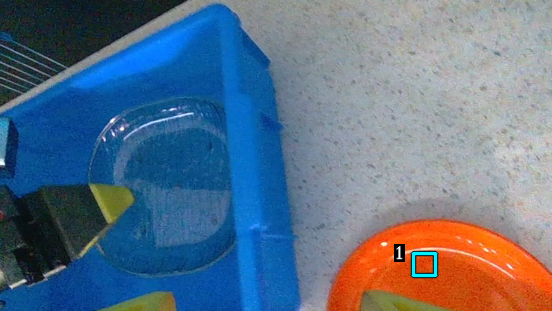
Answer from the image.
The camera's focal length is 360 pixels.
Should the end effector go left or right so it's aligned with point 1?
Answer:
right
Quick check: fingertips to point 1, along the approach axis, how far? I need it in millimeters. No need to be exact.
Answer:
~128 mm
